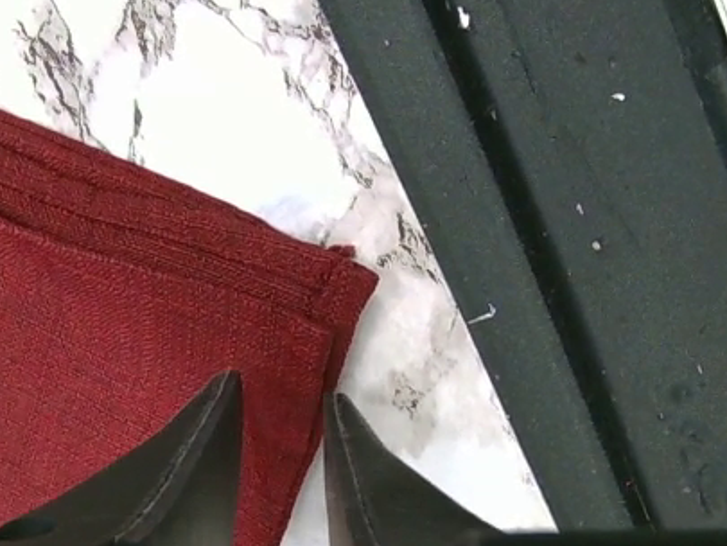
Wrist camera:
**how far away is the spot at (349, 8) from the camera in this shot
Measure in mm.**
Somewhere near 159 mm.

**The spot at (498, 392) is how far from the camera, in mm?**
163 mm, roughly.

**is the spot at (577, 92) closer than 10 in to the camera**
yes

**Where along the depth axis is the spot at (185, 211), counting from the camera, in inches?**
Roughly 6.3 in.

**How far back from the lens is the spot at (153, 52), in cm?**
16.2 cm, roughly.

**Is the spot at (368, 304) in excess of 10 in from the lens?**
no

